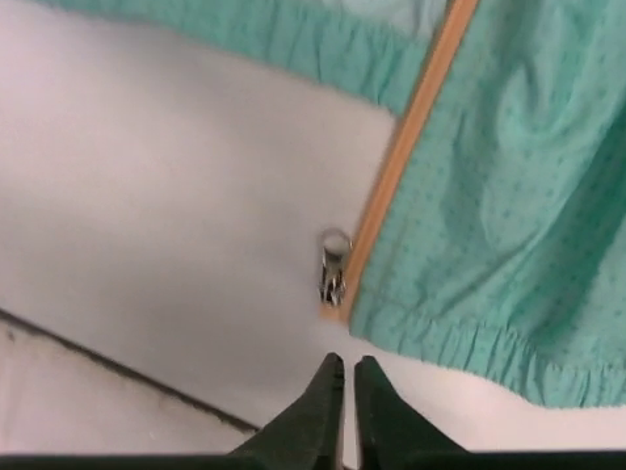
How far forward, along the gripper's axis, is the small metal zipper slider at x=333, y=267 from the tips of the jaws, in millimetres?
I'd say 42 millimetres.

